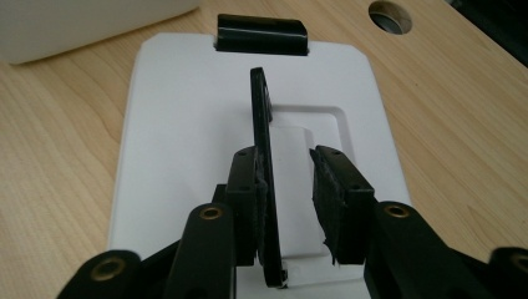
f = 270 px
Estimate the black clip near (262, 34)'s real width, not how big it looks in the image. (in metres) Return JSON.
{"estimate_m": 0.028}

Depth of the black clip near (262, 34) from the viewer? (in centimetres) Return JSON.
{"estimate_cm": 19.8}

